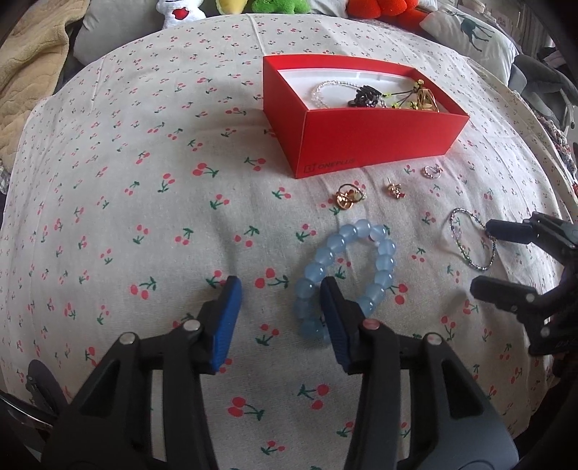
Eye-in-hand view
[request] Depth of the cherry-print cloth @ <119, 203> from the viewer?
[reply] 13.4 cm.
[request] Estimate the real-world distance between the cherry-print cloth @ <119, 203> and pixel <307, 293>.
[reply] 14.6 cm.
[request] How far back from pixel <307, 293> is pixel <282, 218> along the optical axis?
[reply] 2.1 cm.
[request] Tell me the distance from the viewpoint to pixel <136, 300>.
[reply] 10.7 cm.
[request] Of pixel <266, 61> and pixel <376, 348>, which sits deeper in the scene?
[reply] Pixel <266, 61>.
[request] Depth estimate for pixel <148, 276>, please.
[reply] 11.4 cm.
